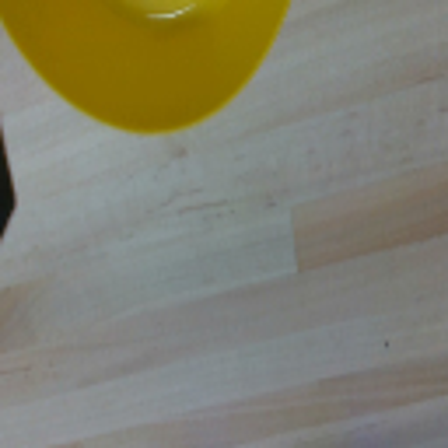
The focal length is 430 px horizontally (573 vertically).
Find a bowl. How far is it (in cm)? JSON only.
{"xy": [166, 54], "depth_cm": 18.5}
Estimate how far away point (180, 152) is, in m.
0.220
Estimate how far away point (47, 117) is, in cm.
21.1
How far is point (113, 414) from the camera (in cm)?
30.5
